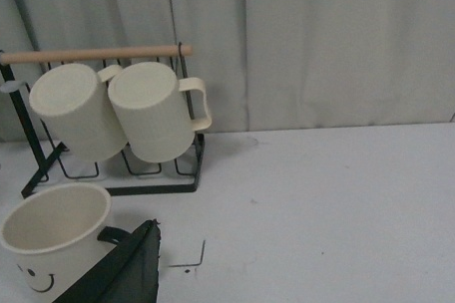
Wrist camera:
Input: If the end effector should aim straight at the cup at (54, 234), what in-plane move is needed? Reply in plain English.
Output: Adjust 8.9 inches left and 8.4 inches down.
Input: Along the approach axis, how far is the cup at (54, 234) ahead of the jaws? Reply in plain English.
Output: 8.3 inches ahead.
